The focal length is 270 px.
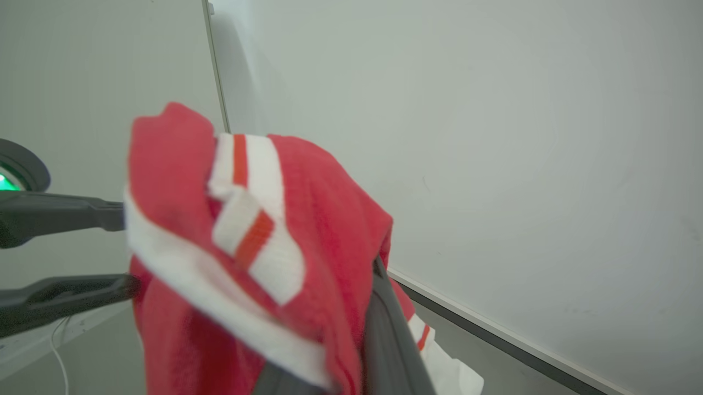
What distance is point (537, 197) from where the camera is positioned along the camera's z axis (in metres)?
0.395

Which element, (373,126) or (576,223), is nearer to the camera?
(576,223)

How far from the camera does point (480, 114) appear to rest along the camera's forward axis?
1.315ft

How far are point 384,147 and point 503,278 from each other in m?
0.327

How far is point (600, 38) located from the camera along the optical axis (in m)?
0.286

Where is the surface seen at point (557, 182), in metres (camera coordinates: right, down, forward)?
(0.293, -0.052, 0.372)

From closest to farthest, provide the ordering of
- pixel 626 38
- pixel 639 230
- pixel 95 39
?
1. pixel 626 38
2. pixel 639 230
3. pixel 95 39

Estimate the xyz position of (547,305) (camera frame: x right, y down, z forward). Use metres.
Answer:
(0.333, 0.146, 0.444)

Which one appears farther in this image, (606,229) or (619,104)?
(606,229)

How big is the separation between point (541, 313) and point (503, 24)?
0.454m

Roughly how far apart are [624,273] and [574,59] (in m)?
0.299

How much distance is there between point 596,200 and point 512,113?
0.536ft

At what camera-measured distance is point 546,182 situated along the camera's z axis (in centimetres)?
38.1

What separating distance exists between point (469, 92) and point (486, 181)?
141 millimetres

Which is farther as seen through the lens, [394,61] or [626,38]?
[394,61]

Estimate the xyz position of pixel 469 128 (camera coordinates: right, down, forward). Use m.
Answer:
(0.186, -0.143, 0.418)

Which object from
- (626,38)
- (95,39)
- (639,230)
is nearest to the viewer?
(626,38)

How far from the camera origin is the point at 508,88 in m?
0.365

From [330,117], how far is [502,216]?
0.392 m

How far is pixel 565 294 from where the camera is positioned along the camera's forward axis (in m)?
0.420

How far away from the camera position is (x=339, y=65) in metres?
0.520

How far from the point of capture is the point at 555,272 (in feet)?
1.371

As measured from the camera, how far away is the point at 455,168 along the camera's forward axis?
1.500 ft
